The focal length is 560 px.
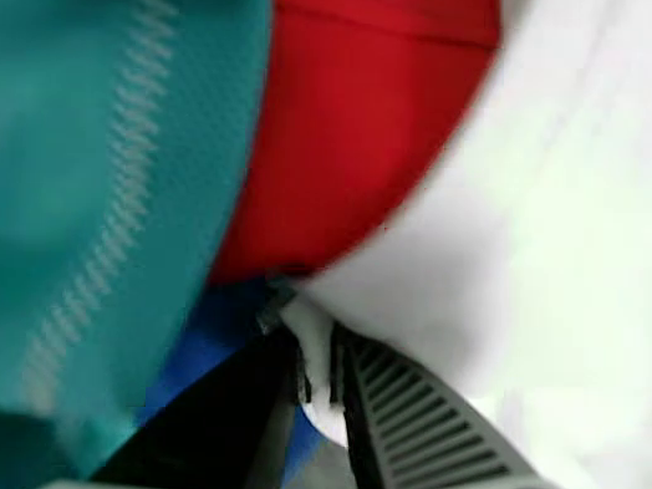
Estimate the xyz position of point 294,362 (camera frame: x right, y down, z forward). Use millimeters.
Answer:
(-7, 24, 117)

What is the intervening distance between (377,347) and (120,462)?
55 mm

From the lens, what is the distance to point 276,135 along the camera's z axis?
0.108 metres

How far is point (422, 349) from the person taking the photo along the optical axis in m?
0.129

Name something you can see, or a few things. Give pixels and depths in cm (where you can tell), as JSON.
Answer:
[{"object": "white shirt", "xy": [568, 260]}, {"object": "teal shirt", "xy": [83, 136]}, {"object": "red shirt", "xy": [356, 123], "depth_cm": 10.9}]

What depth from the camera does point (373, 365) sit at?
0.113 meters

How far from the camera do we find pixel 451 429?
9.4cm

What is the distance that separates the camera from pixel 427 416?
0.320 feet

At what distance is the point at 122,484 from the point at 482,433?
0.183 feet

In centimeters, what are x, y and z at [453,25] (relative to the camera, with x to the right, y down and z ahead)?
(2.4, -4.2, 10.7)

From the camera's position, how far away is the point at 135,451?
0.288ft

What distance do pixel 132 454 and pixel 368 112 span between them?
7.2 centimetres

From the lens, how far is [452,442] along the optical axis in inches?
3.59

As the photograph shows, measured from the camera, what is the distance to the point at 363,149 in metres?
0.110
